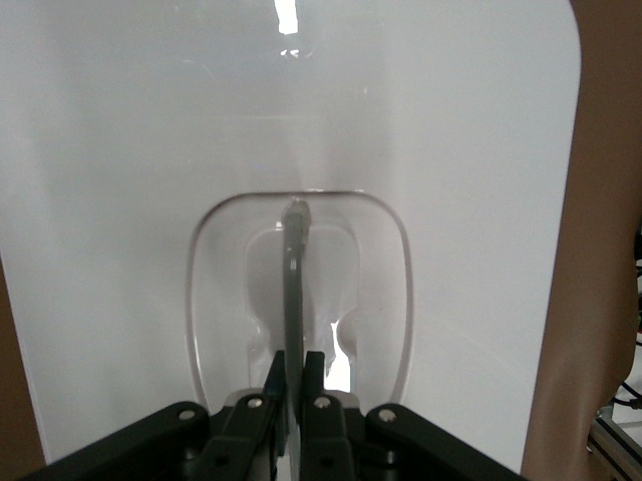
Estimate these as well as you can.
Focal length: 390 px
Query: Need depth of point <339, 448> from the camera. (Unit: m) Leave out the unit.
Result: 0.092
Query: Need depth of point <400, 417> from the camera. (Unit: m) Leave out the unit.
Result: 0.112
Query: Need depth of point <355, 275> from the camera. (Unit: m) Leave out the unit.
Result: 0.316
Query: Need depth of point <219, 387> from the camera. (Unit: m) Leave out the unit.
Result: 0.277
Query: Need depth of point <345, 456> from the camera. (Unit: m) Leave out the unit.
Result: 0.090
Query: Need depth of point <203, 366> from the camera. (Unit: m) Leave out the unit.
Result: 0.281
